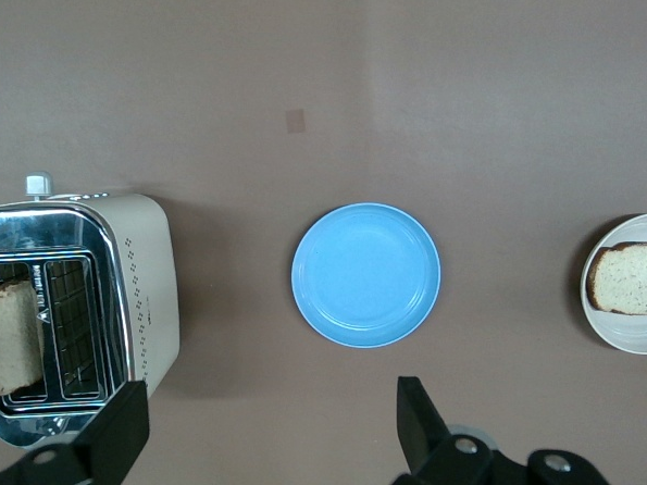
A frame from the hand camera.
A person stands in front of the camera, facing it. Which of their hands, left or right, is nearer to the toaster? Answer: right
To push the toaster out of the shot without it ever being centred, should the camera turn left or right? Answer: right
